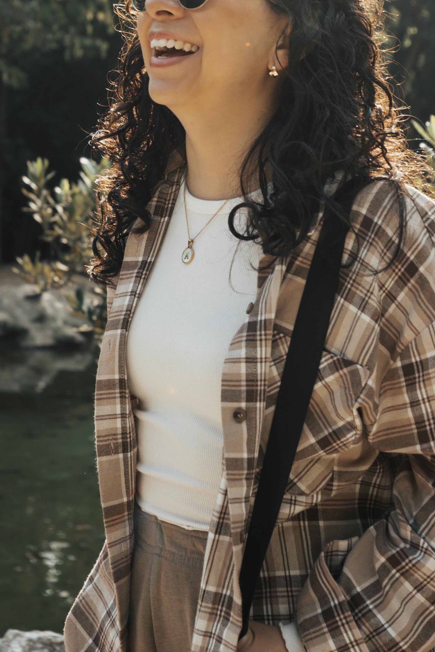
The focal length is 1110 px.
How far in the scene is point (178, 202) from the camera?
1.97 m

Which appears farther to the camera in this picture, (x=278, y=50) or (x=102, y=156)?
(x=102, y=156)

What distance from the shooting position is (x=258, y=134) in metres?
1.86

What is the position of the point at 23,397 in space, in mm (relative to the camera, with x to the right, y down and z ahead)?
(-1920, 689, 11233)

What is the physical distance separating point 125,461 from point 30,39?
16.1 meters

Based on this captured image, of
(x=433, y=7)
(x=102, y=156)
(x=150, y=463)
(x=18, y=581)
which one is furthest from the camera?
(x=433, y=7)

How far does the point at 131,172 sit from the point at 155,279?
28 centimetres

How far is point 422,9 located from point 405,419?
25599mm

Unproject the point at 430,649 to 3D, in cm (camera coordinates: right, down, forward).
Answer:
(30, 45, 163)

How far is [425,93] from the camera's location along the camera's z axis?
27233mm

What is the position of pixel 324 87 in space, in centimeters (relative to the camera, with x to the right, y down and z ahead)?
(17, -39, 177)

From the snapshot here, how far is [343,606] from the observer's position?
1.57 meters

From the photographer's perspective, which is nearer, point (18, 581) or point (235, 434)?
point (235, 434)

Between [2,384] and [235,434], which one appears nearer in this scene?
[235,434]

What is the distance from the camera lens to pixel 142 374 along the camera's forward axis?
1.83 metres

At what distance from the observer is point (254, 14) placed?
1.79m

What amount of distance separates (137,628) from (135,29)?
40.9 inches

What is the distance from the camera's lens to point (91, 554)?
6.79m

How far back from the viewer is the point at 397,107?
1.98 metres

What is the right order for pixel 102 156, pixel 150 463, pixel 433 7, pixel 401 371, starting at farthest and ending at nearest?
pixel 433 7 → pixel 102 156 → pixel 150 463 → pixel 401 371

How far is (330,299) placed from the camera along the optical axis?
1.58m

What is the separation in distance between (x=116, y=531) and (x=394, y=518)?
499mm

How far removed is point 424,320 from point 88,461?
21.7 feet
